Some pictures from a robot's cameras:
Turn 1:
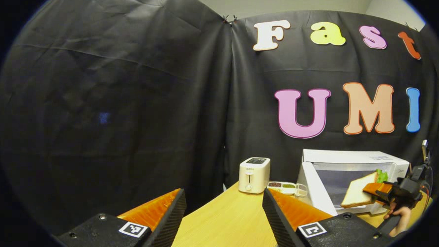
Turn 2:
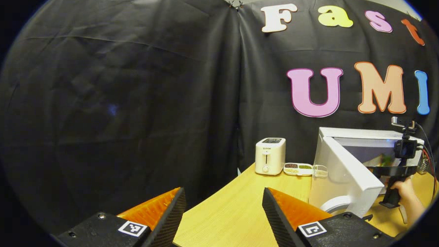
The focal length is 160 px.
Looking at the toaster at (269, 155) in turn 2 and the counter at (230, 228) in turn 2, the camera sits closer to the counter.
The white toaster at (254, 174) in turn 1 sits 638 millimetres from the camera.
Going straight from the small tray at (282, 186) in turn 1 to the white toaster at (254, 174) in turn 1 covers 187 millimetres.
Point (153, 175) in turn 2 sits 500 millimetres from the camera.
